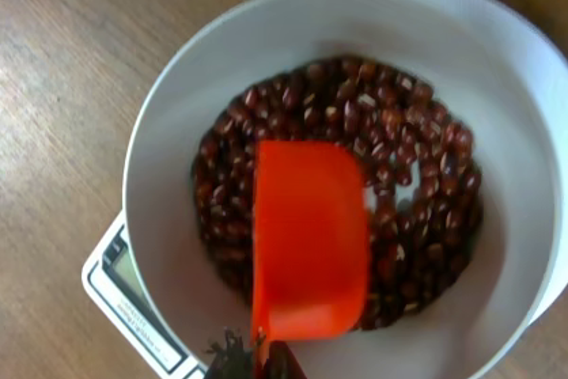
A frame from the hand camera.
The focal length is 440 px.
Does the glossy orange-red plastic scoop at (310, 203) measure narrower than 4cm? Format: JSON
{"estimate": true}

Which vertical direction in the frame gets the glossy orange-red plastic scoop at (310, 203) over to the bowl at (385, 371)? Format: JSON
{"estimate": "down"}

